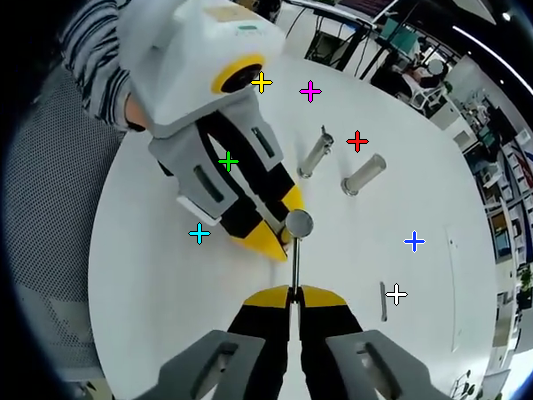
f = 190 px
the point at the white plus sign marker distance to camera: 175 mm
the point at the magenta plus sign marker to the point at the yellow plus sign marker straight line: 94 mm
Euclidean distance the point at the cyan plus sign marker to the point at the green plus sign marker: 86 mm
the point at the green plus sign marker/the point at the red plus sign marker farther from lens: the point at the red plus sign marker
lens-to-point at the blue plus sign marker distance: 216 mm
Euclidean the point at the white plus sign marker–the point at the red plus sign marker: 240 mm
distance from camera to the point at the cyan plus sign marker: 166 mm
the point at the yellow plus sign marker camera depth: 288 mm
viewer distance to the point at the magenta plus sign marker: 309 mm
